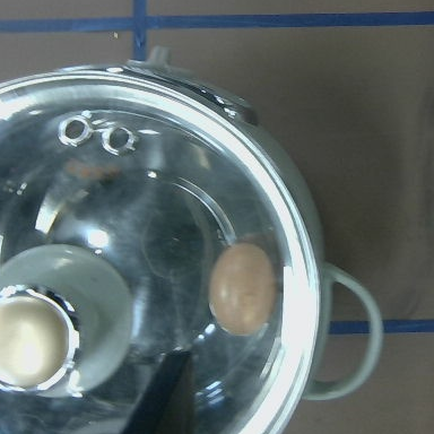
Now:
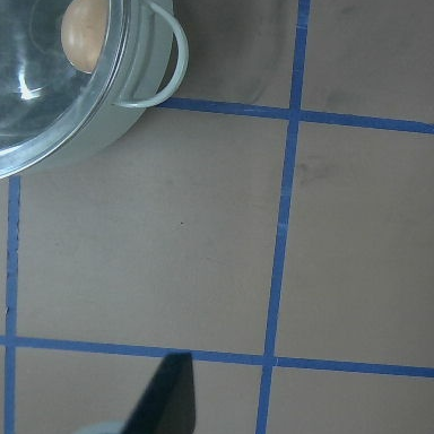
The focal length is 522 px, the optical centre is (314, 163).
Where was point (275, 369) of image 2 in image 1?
out of view
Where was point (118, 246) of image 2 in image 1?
out of view
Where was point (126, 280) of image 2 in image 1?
out of view
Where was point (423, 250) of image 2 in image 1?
out of view
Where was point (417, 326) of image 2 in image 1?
out of view
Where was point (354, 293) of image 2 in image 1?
out of view
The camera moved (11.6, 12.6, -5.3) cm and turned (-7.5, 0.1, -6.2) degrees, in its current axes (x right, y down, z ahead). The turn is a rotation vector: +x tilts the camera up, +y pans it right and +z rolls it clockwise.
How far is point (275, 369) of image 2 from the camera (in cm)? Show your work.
Match in image 1: out of view, so can't triangulate
Depth ≈ 50.8 cm
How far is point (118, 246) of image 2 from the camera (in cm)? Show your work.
Match in image 1: out of view, so can't triangulate
Depth ≈ 48.3 cm
